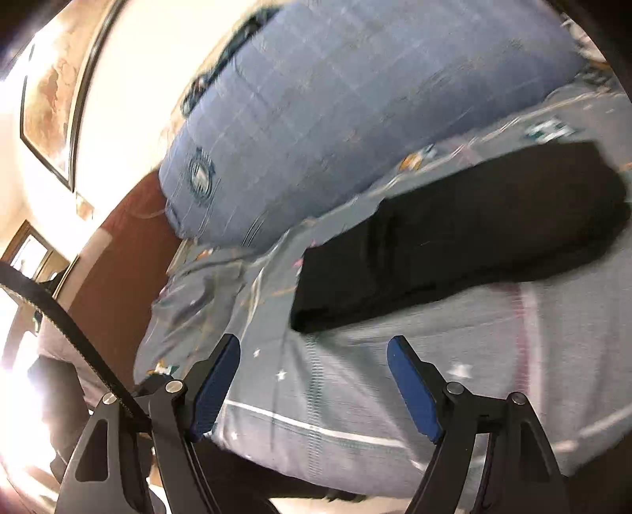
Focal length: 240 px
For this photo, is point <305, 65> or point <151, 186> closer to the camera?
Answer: point <305, 65>
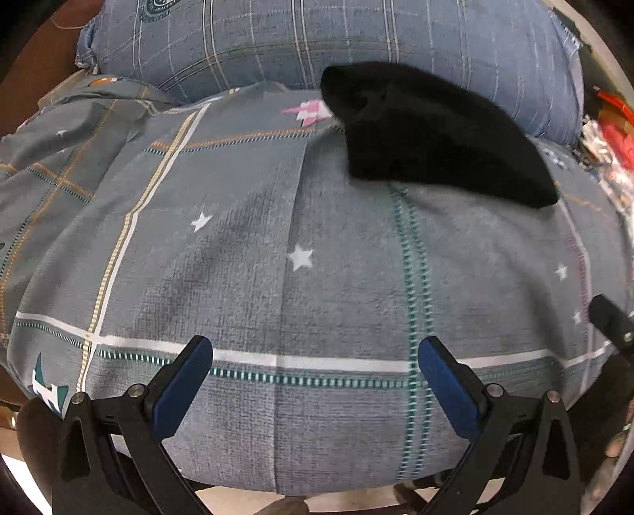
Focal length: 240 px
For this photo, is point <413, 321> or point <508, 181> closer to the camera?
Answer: point <413, 321>
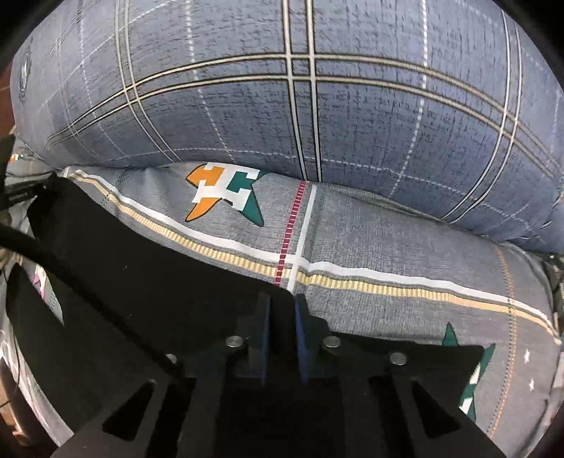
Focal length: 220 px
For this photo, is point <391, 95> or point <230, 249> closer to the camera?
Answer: point <391, 95>
